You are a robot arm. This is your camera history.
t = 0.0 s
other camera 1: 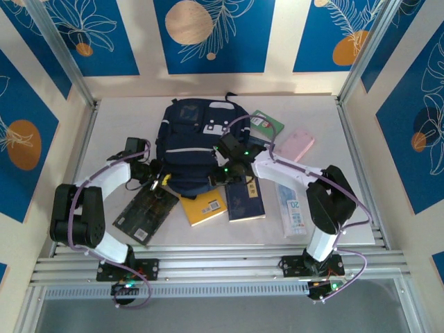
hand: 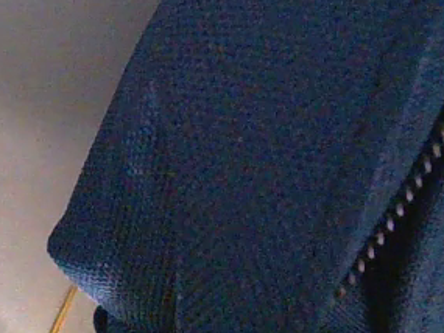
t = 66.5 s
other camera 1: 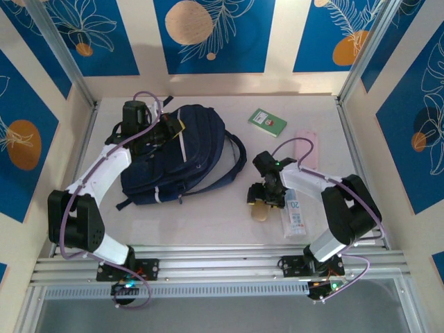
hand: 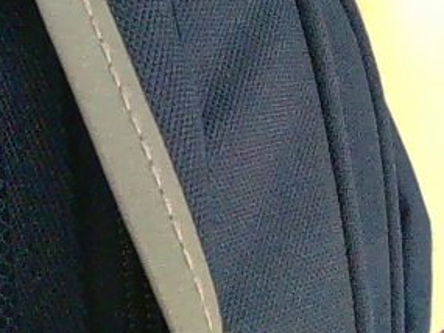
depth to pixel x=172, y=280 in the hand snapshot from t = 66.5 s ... 7.6 cm
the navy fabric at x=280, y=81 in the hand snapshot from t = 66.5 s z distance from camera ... 13.0 cm
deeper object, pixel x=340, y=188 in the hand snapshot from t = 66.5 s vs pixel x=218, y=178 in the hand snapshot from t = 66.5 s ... Pixel x=340, y=188 in the hand snapshot from t = 66.5 s
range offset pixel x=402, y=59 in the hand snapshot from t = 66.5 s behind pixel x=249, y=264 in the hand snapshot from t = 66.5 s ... 71.6 cm
